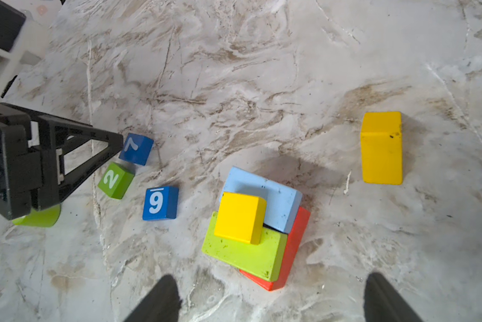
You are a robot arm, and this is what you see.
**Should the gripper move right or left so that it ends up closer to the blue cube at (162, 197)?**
Left.

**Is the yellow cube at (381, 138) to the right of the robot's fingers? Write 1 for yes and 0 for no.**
1

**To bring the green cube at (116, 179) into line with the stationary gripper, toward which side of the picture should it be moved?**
Right.

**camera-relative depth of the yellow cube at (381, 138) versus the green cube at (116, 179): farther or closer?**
Closer.

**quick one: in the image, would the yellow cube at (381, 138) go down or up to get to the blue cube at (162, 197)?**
Down.

